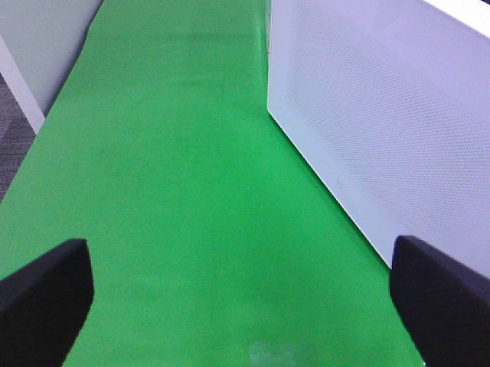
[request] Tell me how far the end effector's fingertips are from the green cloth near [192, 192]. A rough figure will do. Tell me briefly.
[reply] Looks like 35 centimetres.
